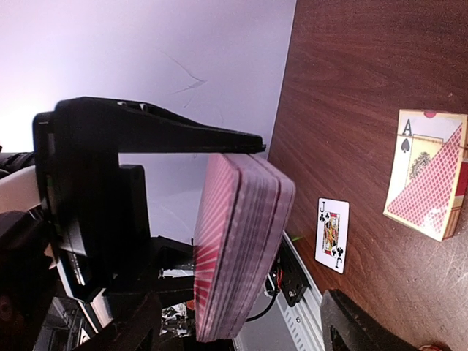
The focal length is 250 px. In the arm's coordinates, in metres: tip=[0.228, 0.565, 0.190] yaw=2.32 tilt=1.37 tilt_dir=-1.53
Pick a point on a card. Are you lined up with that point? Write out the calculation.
Card: at (333, 212)
Where the gripper would land if lowered vertically: (454, 256)
Offset right in the picture ≈ -0.158 m
Offset up in the picture ≈ 0.059 m
Picture right, in the arm's axes = (cos(yaw), sin(yaw)) = (cos(2.32), sin(2.32)) = (-0.681, 0.732)
Picture up, in the arm's axes = (-sin(yaw), cos(yaw)) = (-0.732, -0.681)
Move = offset right · picture right + offset up · picture up = -0.158 · (-0.681, 0.732) + 0.059 · (-0.732, -0.681) = (0.064, -0.156) m
Target = tip + move = (0.228, 0.565) + (0.064, -0.156) = (0.292, 0.409) m
Distance to move = √(0.064² + (-0.156)²) = 0.169 m
Lined up (within 0.02 m)? 0.169 ≥ 0.02, so no
